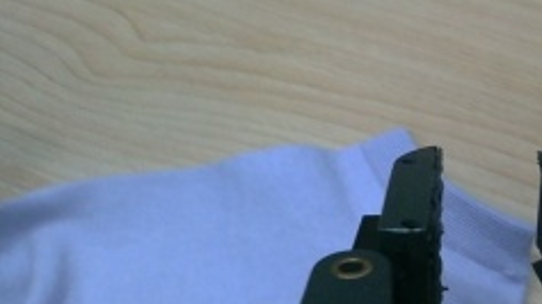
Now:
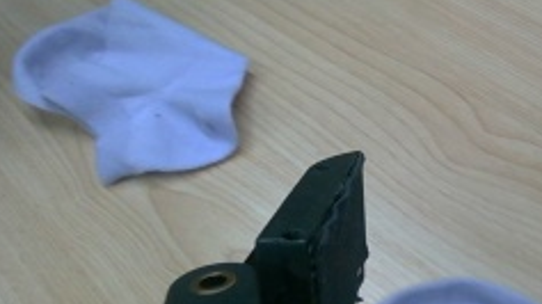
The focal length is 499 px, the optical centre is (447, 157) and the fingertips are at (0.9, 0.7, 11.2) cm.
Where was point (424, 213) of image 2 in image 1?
[55, 131]
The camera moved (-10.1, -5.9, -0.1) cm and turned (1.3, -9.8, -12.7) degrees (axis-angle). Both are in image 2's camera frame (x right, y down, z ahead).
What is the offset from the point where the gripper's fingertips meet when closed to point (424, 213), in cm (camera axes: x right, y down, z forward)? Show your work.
Match in image 1: (55, 131)
Lens distortion: small
Without the rotation = (55, 131) rotated by (-1.3, 9.8, 12.7) degrees = (190, 77)
Disparity in x = 190 - 424 = -234 px
Pixels from centre = 190 - 447 = -257 px
Depth = (focal length * move right - pixels from centre * move ahead) / disparity = (499 * (-10.1) - (-257) * (-0.1)) / (-234) = (-5039.9 - 25.7) / (-234) = -5065.6 / (-234) = 21.6 cm
Right of the camera = (x - centre x) * depth / focal length = (424 - 447) * 21.6 / 499 = -1.0 cm
Down from the camera = (y - centre y) * depth / focal length = (213 - 157) * 21.6 / 499 = 2.4 cm
Offset = (right, down, depth) - fingertips = (-1.0, 2.4, 21.6) - (0.9, 0.7, 11.2) = (-1.9, 1.7, 10.4) cm
Between the fingers? no
